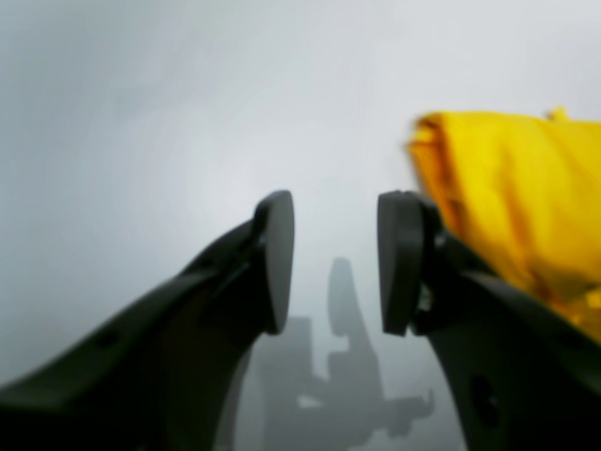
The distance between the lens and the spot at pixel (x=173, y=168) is 0.184 m.
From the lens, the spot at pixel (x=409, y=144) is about 0.246 m away.
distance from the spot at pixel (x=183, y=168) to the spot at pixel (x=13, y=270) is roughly 0.082 m
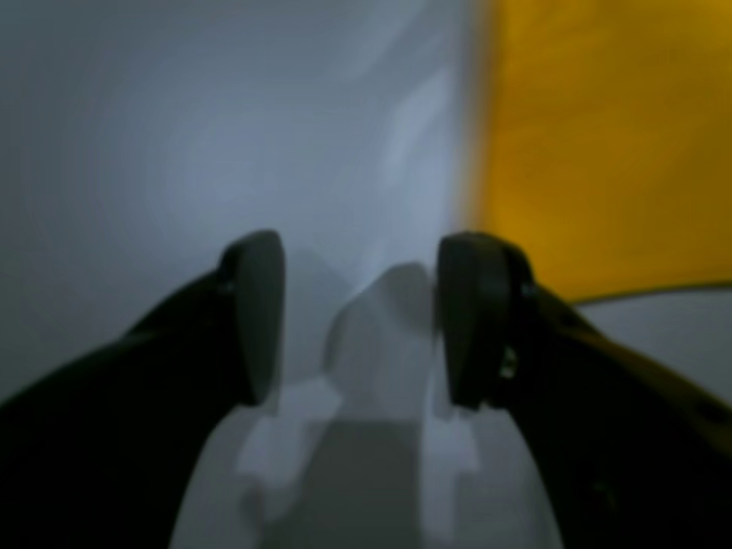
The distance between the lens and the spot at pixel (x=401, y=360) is 0.124 m.
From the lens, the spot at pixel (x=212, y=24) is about 0.123 m away.
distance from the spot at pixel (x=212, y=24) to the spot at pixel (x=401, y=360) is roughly 0.115 m
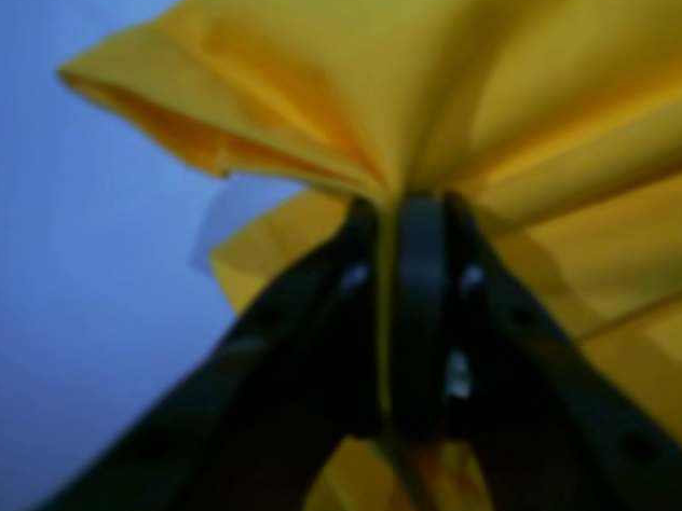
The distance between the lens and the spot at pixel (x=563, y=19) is 0.128 m.
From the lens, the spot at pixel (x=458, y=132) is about 0.128 m away.
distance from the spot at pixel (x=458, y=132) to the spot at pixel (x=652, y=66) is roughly 0.047 m
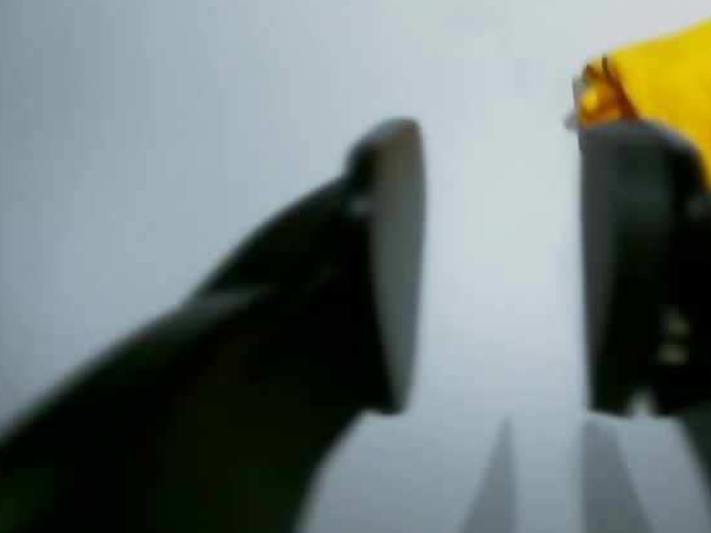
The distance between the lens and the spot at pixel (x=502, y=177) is 0.295 m.
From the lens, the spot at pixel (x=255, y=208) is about 0.290 m away.
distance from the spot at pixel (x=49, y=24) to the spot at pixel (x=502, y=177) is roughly 0.195 m
